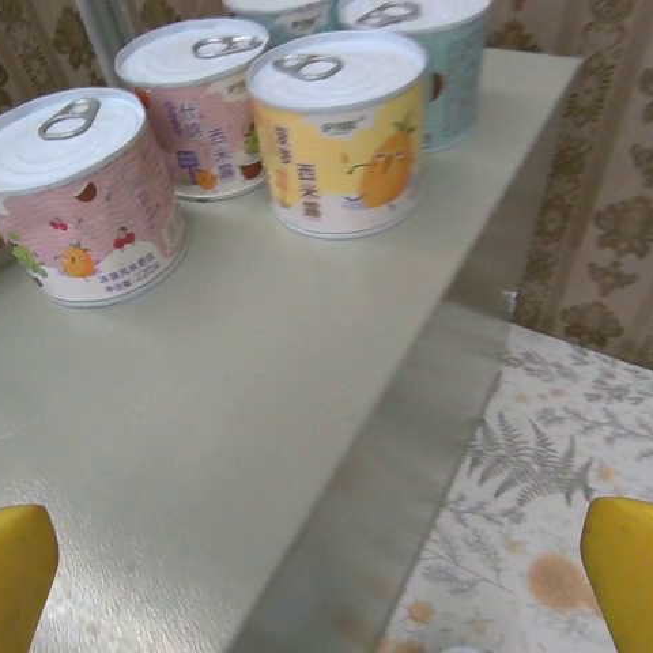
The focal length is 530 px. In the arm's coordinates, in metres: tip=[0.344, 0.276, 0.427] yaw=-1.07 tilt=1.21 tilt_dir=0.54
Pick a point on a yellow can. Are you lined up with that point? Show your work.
Yellow can: at (343, 129)
Going straight down, the gripper lands at: (344, 626)
Gap right in the image ≈ 0.013 m
Gap up in the image ≈ 0.156 m
Image right, in the arm's axes = (cos(yaw), sin(yaw)) = (cos(-1.07), sin(-1.07)) = (0.480, -0.877)
Image up, in the arm's axes = (-sin(yaw), cos(yaw)) = (0.877, 0.480)
Move = gap right · image right + gap up · image up = 0.013 · (0.480, -0.877) + 0.156 · (0.877, 0.480) = (0.143, 0.063) m
New position = tip + move = (0.344, 0.276) + (0.143, 0.063) = (0.487, 0.339) m
Distance to move = √(0.143² + 0.063²) = 0.156 m
Lined up (within 0.02 m)? 0.156 ≥ 0.02, so no
